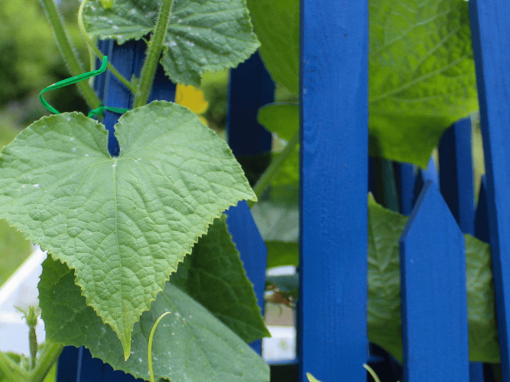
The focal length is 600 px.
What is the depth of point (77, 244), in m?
0.279
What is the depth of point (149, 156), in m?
0.308
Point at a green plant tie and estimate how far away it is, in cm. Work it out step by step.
Position in the image: (71, 82)
Opposite edges: (40, 102), (106, 62)
Size in pixels = sqrt((106 - 40)^2 + (102 - 62)^2) = 77 px
True size ≈ 4.4 cm
Depth = focal length * true size / size in pixels = 600 * 4.4 / 77 = 34.3 cm
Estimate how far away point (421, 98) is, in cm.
41.8
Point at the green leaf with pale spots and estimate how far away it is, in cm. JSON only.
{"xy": [116, 200], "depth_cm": 29.0}
